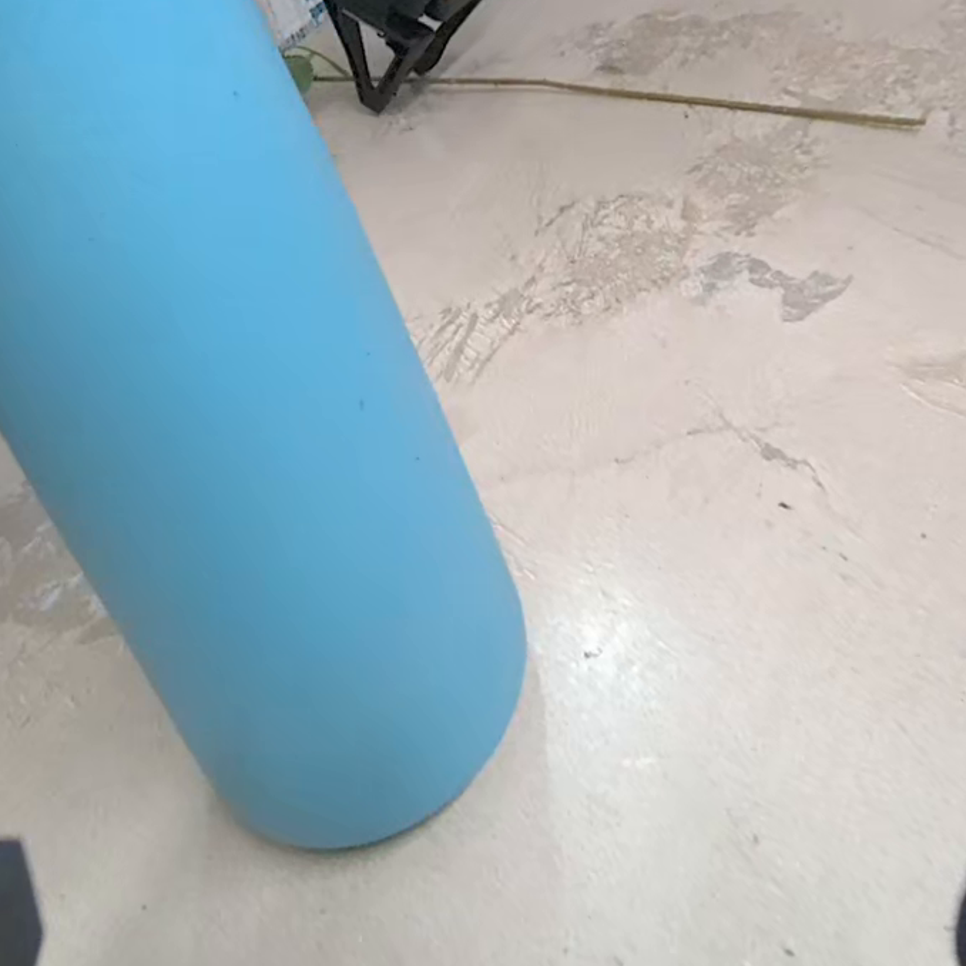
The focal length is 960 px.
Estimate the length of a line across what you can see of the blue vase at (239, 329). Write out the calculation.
Physical size ≈ 7.8 cm
Edge pixels: (12, 450), (373, 259)
Apparent size = √((373 - 12)² + (450 - 259)²) = 408 px
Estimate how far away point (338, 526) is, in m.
0.202
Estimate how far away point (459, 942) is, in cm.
23.1
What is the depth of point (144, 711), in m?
0.307
